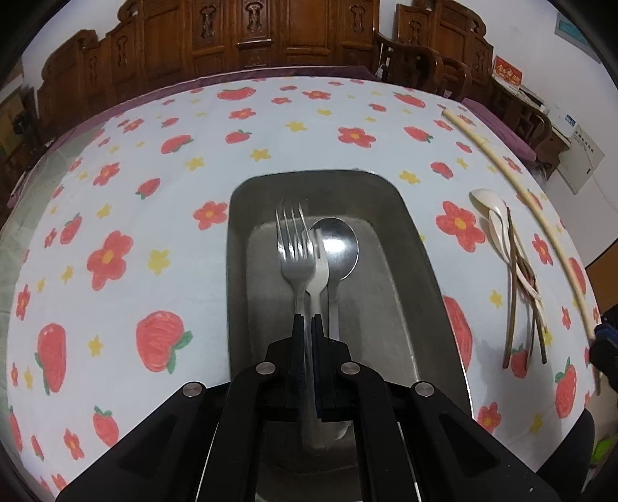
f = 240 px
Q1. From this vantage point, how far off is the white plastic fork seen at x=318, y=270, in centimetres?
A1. 16.4 cm.

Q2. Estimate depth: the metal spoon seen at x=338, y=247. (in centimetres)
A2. 17.5 cm.

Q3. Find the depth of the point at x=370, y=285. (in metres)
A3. 0.183 m.

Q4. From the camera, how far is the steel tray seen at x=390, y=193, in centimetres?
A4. 17.0 cm.

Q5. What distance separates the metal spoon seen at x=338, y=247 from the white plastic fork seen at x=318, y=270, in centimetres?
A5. 2.5 cm.

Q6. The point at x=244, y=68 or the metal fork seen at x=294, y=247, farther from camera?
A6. The point at x=244, y=68.

